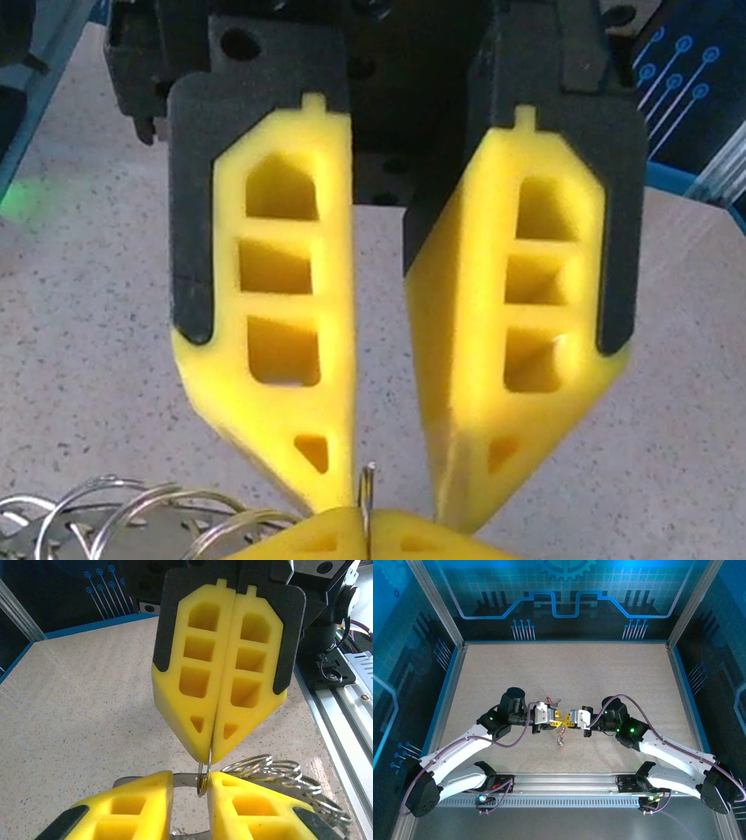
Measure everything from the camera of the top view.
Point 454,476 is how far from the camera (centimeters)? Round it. 10 cm
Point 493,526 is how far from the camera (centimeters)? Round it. 36 cm
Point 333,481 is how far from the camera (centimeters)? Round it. 10 cm
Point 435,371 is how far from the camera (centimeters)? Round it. 12 cm
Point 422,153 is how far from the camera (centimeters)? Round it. 14 cm
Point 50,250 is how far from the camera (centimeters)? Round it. 38 cm
